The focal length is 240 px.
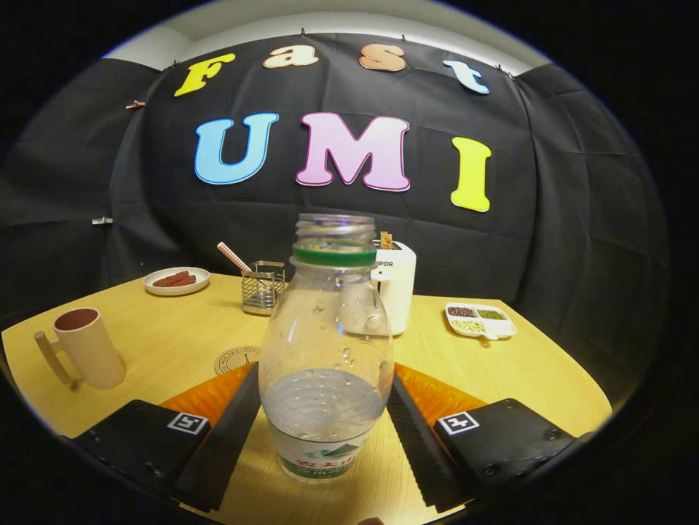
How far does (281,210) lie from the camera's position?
683mm

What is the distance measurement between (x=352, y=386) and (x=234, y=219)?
2.449 ft

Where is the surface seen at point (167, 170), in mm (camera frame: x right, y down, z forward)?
(-699, -431, 663)

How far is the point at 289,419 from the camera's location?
8.6 centimetres

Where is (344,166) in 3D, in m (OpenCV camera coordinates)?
(-0.009, -0.325, 0.654)

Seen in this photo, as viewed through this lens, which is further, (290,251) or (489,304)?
(290,251)

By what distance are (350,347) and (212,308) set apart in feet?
1.515

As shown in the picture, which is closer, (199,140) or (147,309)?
(147,309)

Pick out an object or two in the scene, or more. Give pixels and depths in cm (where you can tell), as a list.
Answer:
- clear plastic bottle (325, 343)
- white toaster (396, 295): 37.4 cm
- wire basket (263, 286)
- round coaster (234, 359): 27.2 cm
- beige cup (89, 348)
- wooden table (176, 343): 28.3 cm

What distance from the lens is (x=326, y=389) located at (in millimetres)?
87

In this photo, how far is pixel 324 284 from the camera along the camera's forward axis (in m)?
0.091

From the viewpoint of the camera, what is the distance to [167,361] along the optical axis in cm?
23.1

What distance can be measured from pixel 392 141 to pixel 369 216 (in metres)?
0.286

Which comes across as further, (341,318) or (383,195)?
(383,195)

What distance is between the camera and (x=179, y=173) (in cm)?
66.6

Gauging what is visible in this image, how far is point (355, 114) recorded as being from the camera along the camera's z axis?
0.621 metres

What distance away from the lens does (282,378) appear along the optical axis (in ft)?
0.292

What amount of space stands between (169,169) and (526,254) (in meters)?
1.399
